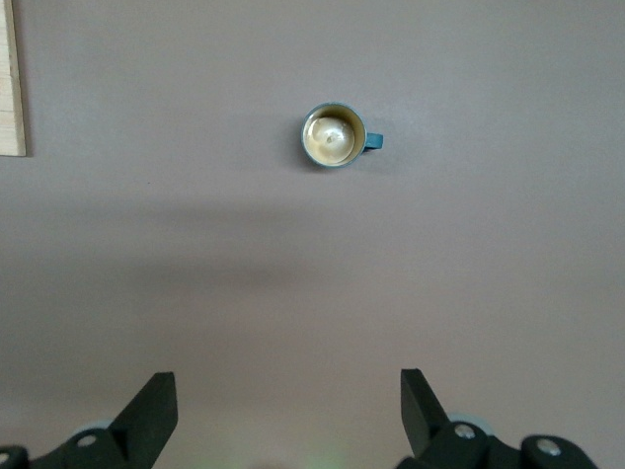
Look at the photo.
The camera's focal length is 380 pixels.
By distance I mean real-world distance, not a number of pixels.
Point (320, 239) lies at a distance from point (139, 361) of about 37 cm.
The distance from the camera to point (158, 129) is 57 cm.
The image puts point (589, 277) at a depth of 61 cm.
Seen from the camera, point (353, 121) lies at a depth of 53 cm.
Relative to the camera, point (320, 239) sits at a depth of 60 cm.
